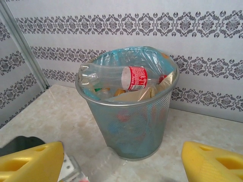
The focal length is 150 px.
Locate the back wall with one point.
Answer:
(159,23)

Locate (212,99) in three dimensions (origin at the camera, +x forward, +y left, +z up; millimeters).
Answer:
(557, -340, -26)

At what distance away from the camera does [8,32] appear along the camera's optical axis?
2.274ft

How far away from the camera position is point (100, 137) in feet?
1.867

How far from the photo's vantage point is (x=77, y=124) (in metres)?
0.632

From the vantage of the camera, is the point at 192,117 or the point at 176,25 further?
the point at 192,117

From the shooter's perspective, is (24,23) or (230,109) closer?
(230,109)

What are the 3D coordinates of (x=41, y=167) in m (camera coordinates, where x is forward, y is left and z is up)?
(0.070, 0.038, -0.036)

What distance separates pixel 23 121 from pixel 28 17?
0.469 meters

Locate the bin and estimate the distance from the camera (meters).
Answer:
(129,125), 0.350 meters

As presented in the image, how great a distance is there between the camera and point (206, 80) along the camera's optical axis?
519 mm

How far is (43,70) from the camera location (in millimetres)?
852

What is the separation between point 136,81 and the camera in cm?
37.1

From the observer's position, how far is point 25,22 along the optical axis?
2.209 ft

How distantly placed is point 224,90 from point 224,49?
0.503ft

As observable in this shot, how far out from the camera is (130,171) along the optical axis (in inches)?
18.24

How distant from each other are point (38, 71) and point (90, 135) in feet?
1.744

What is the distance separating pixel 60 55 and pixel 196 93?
2.060 feet

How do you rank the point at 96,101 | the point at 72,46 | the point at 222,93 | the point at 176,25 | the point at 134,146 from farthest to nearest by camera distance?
the point at 72,46 → the point at 222,93 → the point at 176,25 → the point at 134,146 → the point at 96,101
